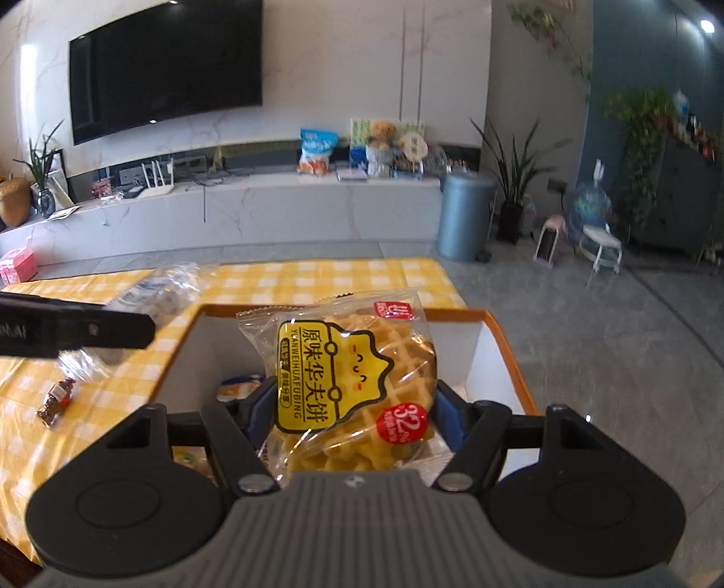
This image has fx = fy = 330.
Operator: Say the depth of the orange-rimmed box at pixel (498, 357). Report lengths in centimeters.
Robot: Roughly 29 cm.
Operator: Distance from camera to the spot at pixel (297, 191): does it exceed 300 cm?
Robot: No.
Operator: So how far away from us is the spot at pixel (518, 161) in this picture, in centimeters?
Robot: Around 165 cm.
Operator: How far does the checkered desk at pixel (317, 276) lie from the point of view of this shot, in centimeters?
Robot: About 59 cm from the camera.
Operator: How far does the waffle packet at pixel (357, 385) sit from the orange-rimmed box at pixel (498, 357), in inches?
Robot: Somewhere around 8 in.
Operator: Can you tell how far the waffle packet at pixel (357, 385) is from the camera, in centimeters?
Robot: Estimated at 13 cm.
